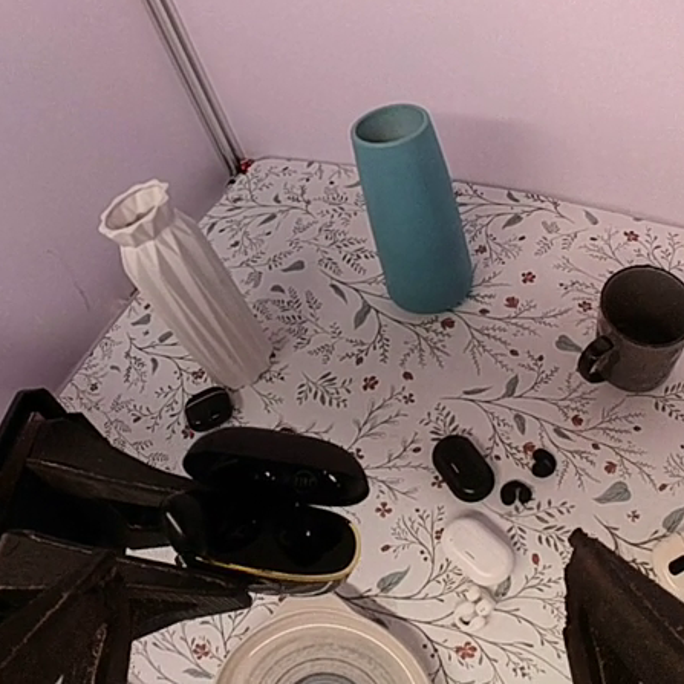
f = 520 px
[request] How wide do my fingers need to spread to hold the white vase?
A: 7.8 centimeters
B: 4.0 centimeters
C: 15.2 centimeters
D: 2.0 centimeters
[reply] A
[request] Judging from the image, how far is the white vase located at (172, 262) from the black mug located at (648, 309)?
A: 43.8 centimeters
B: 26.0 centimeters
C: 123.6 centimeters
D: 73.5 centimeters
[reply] A
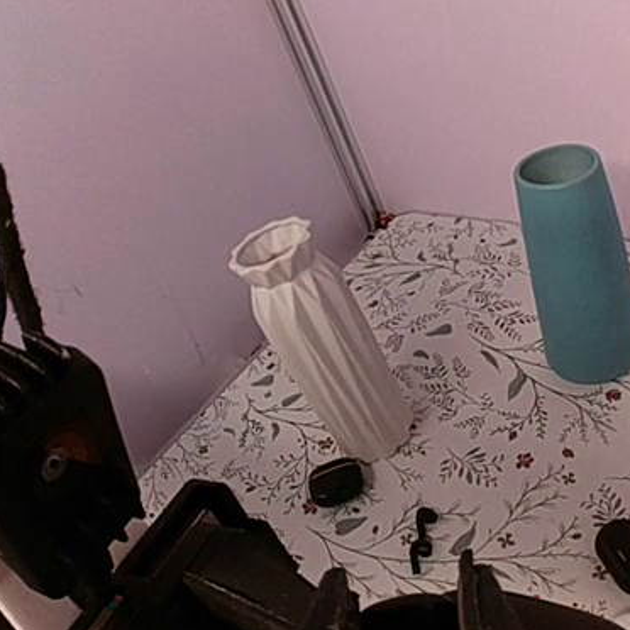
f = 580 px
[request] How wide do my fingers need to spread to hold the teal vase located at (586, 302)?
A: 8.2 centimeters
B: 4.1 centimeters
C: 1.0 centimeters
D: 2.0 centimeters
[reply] A
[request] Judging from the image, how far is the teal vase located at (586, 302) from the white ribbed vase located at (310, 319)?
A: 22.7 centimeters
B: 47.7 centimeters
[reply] A
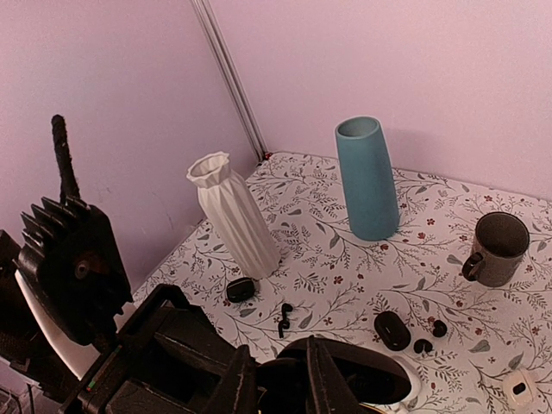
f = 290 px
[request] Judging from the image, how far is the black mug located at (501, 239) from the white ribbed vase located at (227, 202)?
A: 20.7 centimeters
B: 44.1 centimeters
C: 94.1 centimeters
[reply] B
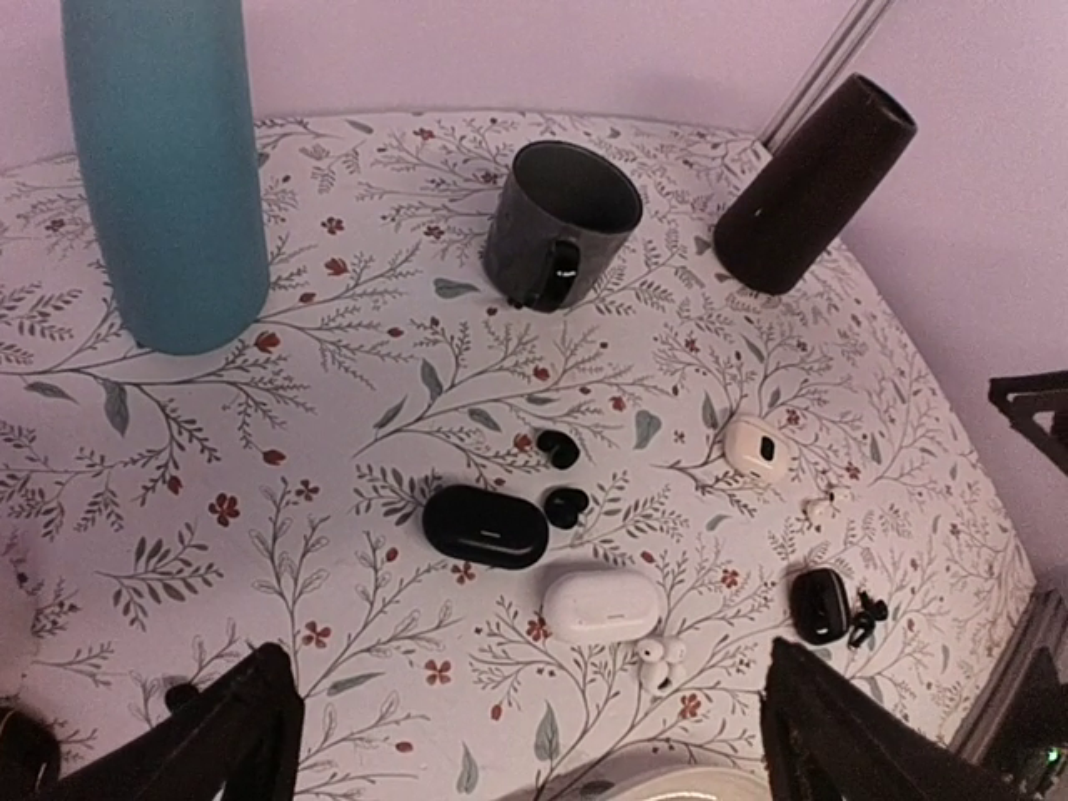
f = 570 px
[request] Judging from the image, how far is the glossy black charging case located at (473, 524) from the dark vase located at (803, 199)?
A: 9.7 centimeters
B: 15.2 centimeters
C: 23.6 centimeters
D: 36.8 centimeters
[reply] D
